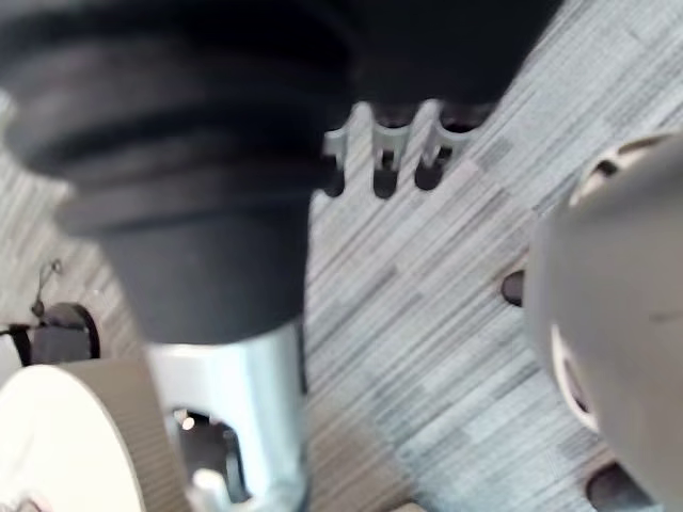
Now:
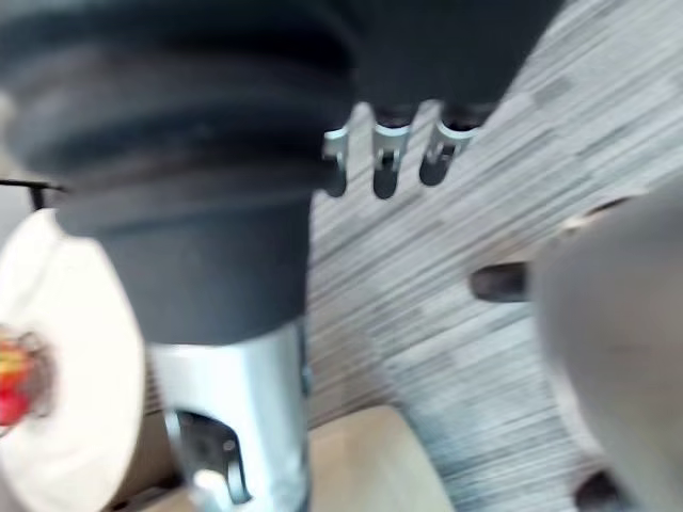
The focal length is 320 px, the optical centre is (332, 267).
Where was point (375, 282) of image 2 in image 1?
[369, 366]
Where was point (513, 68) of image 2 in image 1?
on the gripper
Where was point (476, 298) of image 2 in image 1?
[474, 366]
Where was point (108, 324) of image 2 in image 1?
[102, 484]
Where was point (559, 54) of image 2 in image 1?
[492, 117]
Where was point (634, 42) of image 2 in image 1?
[561, 92]
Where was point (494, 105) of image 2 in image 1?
on the gripper
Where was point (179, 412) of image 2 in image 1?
on the gripper
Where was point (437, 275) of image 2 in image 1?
[429, 349]
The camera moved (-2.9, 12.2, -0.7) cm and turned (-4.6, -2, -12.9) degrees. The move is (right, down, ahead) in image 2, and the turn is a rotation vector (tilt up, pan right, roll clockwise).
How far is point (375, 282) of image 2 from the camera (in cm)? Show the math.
In image 1: (369, 366)
Lens distortion: small
With the camera's turn undone = (369, 366) rotated by (4.6, 2, 12.9) degrees = (360, 346)
Disparity in y = 346 - 282 = 64 px
Pixels from centre = 346 - 267 = 79 px
Depth = (focal length × move down - pixels from centre × move ahead) / disparity = (320 × 12.2 - 79 × (-0.7)) / 64 = (3904 - (-55.3)) / 64 = 3959.3 / 64 = 61.9 cm
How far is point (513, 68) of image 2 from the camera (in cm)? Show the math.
In image 1: it moves with the camera, so can't triangulate
Depth by eye ≈ 6.7 cm
